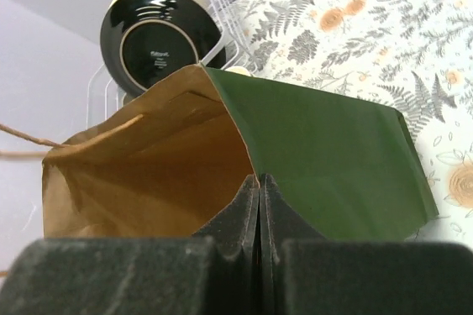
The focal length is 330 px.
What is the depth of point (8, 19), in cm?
73.6
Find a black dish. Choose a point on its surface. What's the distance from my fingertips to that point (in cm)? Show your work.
Where the fingertips would meet: at (260, 184), depth ~ 14.9 cm
Black dish: at (159, 30), depth ~ 54.1 cm
Ahead = object depth - fingertip depth = 54.1 - 14.9 = 39.2 cm
Right of the fingertips ~ -17.0 cm
Down from the fingertips ~ -20.2 cm
Distance = sqrt(ahead**2 + right**2 + down**2) = sqrt(39.2**2 + (-17.0)**2 + (-20.2)**2) = 47.3 cm
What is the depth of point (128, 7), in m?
0.536
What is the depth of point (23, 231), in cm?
66.5
